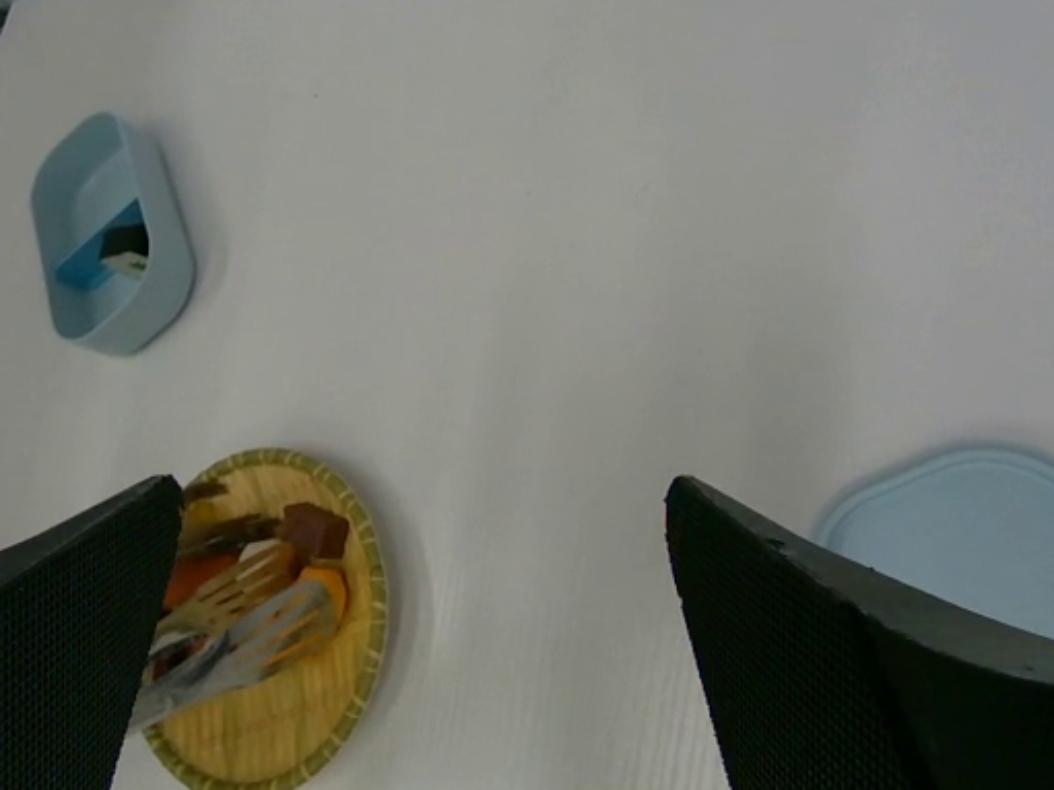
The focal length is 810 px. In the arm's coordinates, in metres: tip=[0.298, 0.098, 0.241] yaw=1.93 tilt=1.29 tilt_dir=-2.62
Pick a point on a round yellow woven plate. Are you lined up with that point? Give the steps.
Round yellow woven plate: pixel (252, 743)
Going straight down, the gripper lands at: (694, 605)
Offset right in the picture ~ -0.225 m
Offset up in the picture ~ -0.058 m
Picture right, in the arm's axes = (cos(yaw), sin(yaw)) = (cos(1.93), sin(1.93)) = (-0.352, 0.936)
Picture up, in the arm's axes = (-sin(yaw), cos(yaw)) = (-0.936, -0.352)
Move = offset right * picture right + offset up * picture up = -0.225 * (-0.352, 0.936) + (-0.058) * (-0.936, -0.352) = (0.133, -0.190) m
Target = tip + move = (0.298, 0.098) + (0.133, -0.190) = (0.431, -0.092) m
Distance to move = sqrt(0.133**2 + (-0.190)**2) = 0.232 m
Lined up (within 0.02 m)? 0.232 >= 0.02, so no
